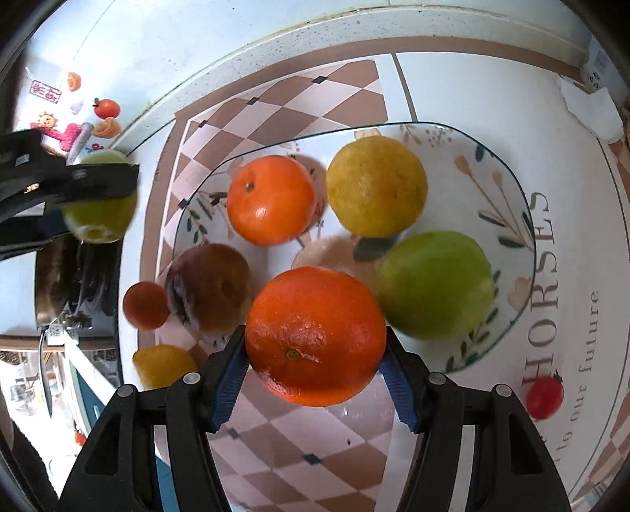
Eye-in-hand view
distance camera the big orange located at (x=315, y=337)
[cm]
roughly 8.4cm
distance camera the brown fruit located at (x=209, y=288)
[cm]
roughly 13.4cm
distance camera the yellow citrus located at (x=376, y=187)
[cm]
roughly 10.9cm
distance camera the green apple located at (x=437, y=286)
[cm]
roughly 9.1cm
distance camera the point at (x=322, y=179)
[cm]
roughly 16.8cm
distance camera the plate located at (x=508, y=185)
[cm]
roughly 10.6cm
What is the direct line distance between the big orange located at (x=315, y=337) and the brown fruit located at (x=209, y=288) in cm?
roughly 8.1cm
